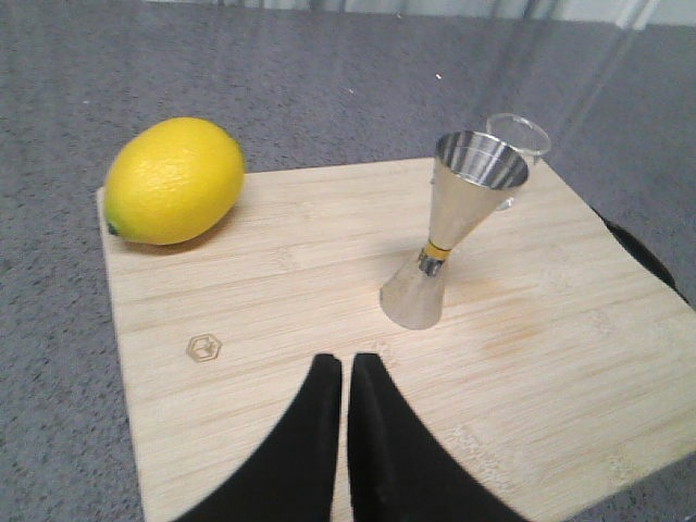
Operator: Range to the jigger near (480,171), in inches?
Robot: Roughly 10.8 in from the viewpoint.
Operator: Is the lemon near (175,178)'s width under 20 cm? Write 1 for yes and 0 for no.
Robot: 1
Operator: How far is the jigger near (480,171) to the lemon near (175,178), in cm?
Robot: Estimated: 16.1 cm.
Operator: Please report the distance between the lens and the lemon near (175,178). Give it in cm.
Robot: 28.9 cm from the camera.
